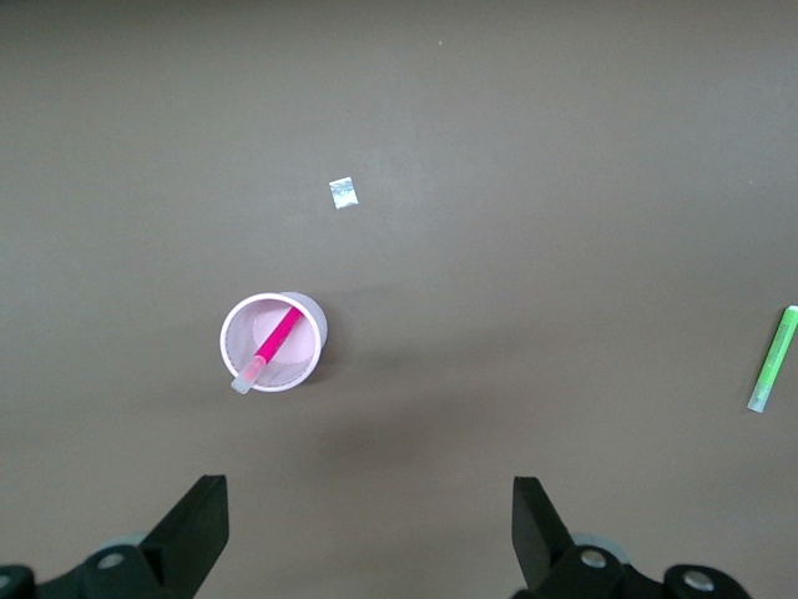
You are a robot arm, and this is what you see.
Is the small white scrap at (342, 187) to the gripper's left or to its right?
Left

Is the pink marker to the gripper's left or to its right?
Left

Compute the distance along the gripper's forward axis from the finger tips to the small white scrap at (342, 187). I need it in cm.
Approximately 37.0cm

Teleop check: in the wrist view, should I jog up or down to line up with the small white scrap at (342, 187), and how far? I need it in cm.
Up: 15.6cm

